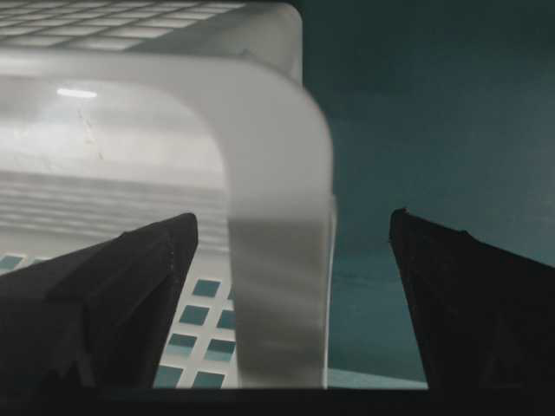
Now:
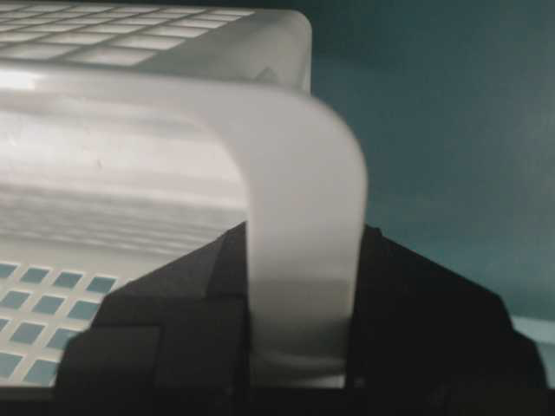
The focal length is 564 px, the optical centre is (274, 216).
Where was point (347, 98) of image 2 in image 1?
hidden
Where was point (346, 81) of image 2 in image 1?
hidden
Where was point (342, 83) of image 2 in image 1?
hidden
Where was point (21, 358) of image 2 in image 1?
out of view
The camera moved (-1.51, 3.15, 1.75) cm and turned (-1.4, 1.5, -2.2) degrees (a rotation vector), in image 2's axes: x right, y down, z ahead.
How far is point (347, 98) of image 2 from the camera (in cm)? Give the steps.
Same point in image 1: hidden, so can't triangulate
Estimated depth ≈ 20.6 cm
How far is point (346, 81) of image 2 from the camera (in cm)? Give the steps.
Same point in image 1: hidden, so can't triangulate
Estimated depth ≈ 20.2 cm
